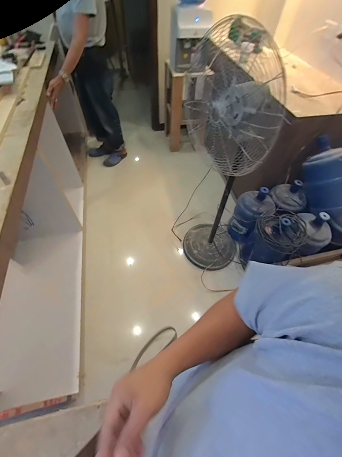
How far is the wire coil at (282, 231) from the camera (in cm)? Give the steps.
Endpoints: (257, 231), (307, 231)
True size ≈ 30.8 cm
Apparent size = 307 − 257 = 50 px
Focal length ≈ 200 px
Depth = focal length × true size / apparent size = 200 × 30.8 / 50 = 123.2 cm
